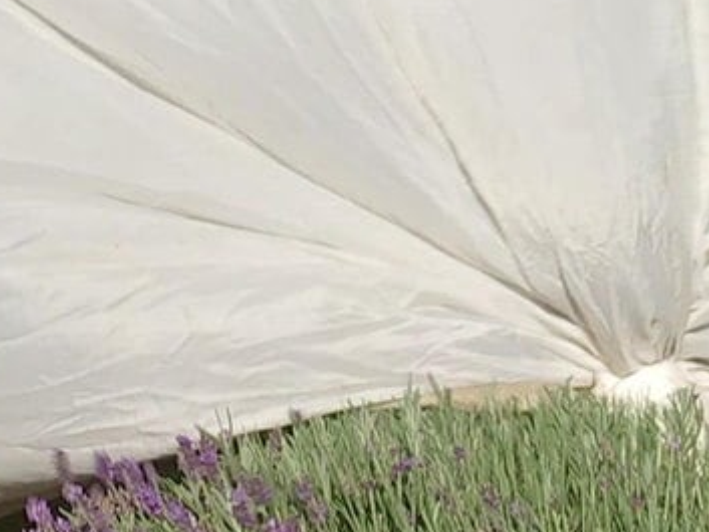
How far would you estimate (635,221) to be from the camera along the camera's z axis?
1993mm

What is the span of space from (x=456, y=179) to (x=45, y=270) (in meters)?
0.42

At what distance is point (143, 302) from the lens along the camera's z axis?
6.44 feet

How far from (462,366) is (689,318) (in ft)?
0.84

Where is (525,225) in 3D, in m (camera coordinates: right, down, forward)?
(0.17, -0.04, 2.00)

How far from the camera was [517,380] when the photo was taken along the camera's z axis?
2008mm

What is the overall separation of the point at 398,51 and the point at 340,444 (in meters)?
0.43

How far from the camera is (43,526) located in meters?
1.93

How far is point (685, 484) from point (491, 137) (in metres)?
0.44

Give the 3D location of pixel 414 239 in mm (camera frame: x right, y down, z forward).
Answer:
(62, -27, 2030)

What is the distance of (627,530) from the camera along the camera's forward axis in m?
1.73

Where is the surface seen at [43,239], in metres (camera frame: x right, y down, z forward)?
(-0.31, -0.03, 1.98)

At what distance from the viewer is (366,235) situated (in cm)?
202

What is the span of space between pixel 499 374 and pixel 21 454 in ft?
1.60

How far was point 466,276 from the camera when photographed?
202cm

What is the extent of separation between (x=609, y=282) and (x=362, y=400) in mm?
279

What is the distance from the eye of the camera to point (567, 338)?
6.71ft

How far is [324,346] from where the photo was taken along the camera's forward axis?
1957 millimetres
